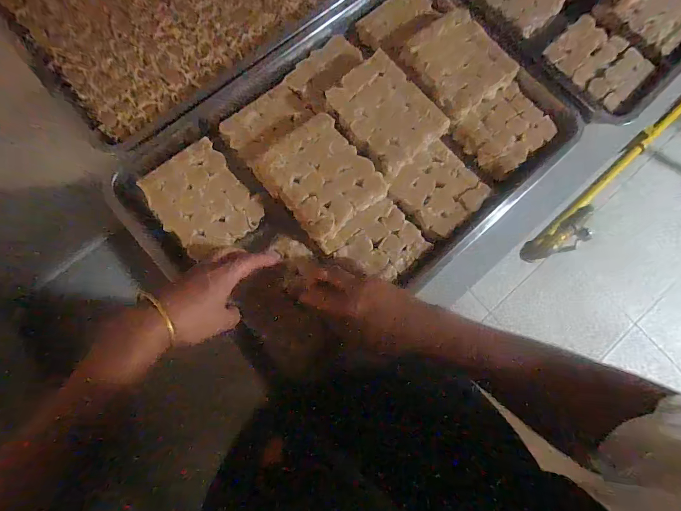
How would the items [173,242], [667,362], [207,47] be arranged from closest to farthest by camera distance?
[173,242], [207,47], [667,362]

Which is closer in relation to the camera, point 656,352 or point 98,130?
point 98,130

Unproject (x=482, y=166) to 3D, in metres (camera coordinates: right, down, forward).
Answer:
(0.211, -0.131, 0.526)

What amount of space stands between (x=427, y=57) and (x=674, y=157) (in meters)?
1.59

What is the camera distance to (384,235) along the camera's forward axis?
48.9 centimetres

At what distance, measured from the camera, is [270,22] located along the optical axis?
534mm

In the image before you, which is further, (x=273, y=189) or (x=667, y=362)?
(x=667, y=362)

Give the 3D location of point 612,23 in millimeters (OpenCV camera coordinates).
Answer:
(442, -375, 575)

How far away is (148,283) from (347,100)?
34.9cm

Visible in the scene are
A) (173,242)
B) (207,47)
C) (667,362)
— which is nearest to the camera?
(173,242)

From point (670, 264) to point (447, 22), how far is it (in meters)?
1.60

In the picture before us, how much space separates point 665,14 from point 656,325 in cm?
131.5

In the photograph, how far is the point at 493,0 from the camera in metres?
0.58

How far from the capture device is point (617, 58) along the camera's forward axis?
557 mm

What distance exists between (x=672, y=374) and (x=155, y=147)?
1.84 m

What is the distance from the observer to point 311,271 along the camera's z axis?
0.48 meters

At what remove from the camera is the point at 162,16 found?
1.715 feet

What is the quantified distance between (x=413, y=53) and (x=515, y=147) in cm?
20.2

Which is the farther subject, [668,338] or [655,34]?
[668,338]

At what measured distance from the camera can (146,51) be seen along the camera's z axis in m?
0.51

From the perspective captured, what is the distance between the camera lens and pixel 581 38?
0.56 meters

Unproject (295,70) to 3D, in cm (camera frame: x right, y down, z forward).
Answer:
(-6.7, -27.3, 52.4)

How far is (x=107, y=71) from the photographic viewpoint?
49.7 centimetres
